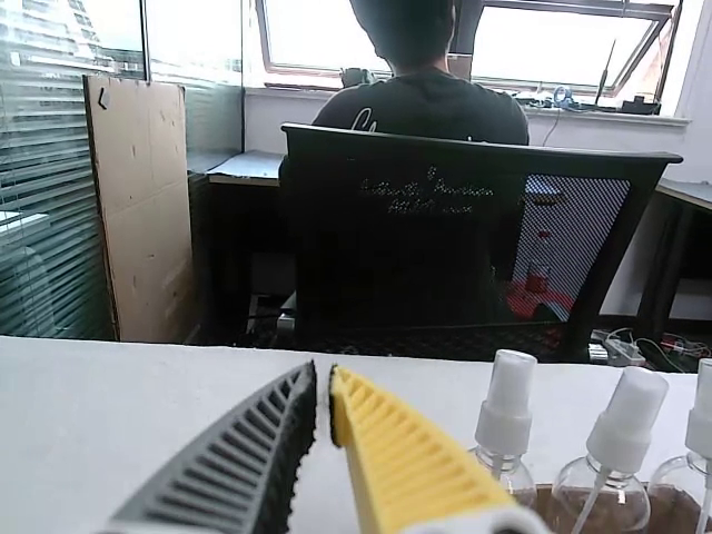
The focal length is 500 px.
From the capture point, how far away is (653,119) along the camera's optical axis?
2.05 m

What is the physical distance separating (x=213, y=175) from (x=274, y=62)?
874 mm

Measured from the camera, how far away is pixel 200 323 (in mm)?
1560

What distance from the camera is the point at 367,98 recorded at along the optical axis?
0.90 meters

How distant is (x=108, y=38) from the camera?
1.01m

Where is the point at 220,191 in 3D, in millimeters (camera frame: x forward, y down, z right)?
(1735, -267, -467)

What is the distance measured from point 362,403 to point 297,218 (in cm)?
58.4

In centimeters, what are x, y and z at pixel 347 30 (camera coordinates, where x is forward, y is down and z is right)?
(214.5, -101.5, -3.6)

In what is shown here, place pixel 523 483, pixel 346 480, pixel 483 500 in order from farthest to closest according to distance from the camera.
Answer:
pixel 346 480, pixel 523 483, pixel 483 500

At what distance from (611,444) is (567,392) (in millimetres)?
266

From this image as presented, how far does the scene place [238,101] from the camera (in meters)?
1.96

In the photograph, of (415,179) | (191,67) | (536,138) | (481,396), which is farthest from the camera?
(536,138)

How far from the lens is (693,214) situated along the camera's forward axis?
1991 mm

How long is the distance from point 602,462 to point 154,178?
3.862 feet

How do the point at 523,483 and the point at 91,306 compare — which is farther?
the point at 91,306

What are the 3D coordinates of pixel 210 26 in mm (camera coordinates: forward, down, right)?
(1608, -774, -463)

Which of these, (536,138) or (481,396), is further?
(536,138)

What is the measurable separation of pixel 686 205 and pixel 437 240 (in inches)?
70.68

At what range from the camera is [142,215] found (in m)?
1.14

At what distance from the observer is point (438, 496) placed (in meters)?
0.08

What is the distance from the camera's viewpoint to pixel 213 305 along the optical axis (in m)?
1.69

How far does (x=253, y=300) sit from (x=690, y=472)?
1979mm

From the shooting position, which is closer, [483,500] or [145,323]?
[483,500]
